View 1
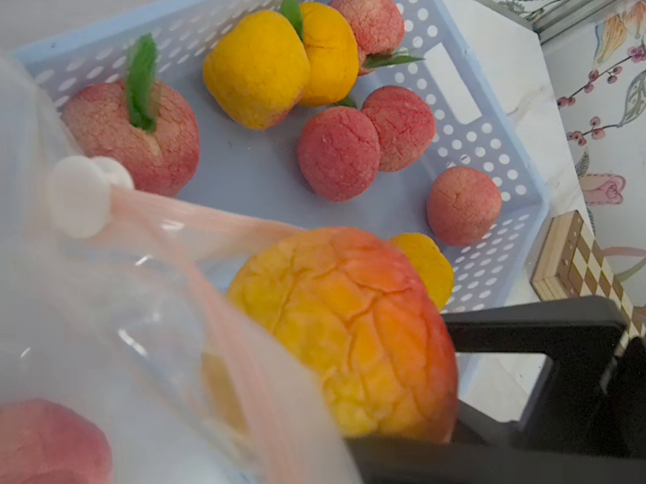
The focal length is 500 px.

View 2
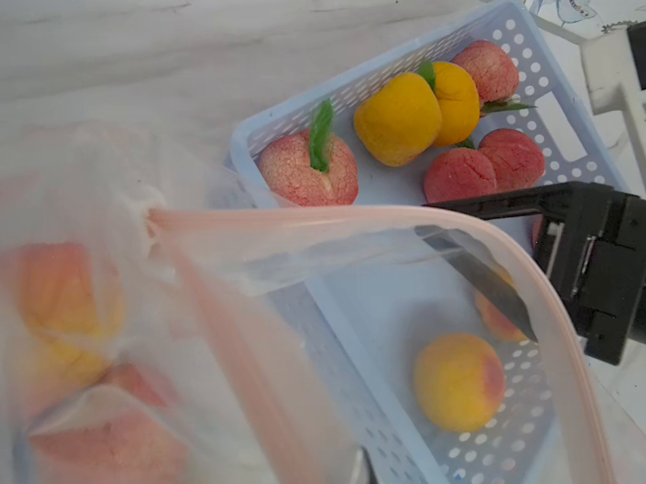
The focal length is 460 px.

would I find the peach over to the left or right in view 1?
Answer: right
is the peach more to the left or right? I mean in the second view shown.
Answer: right
